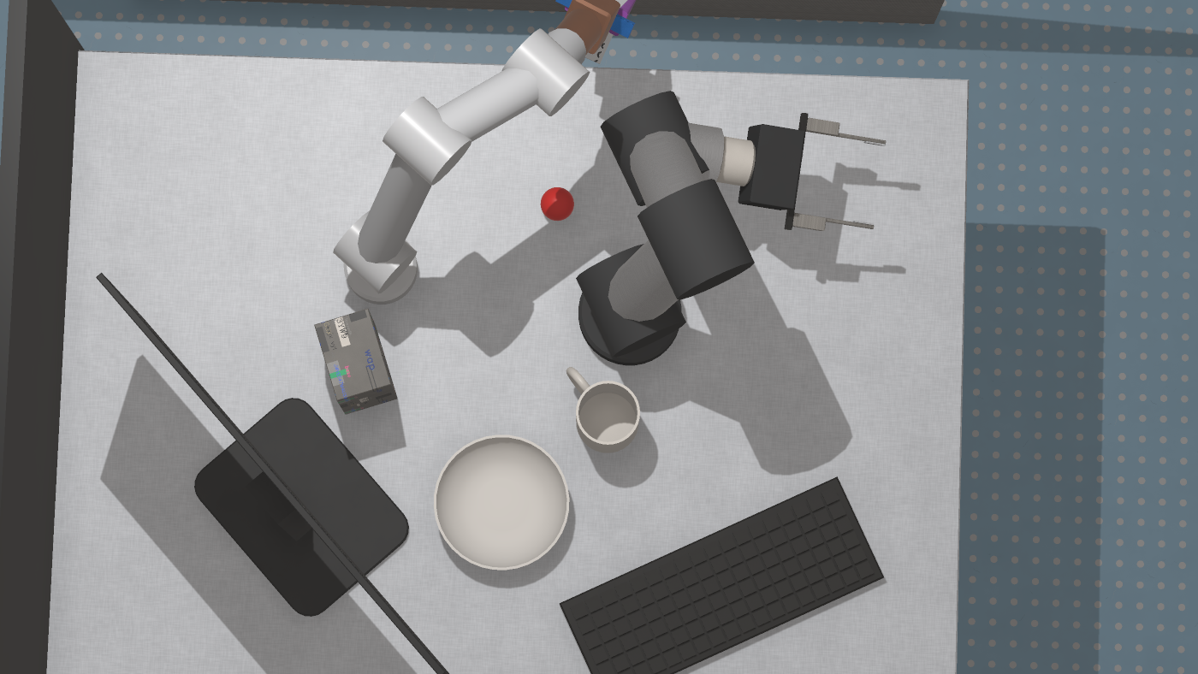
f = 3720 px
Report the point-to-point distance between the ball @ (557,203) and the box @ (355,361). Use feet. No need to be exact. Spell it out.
One foot
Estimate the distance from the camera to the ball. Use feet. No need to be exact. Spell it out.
Fourteen feet
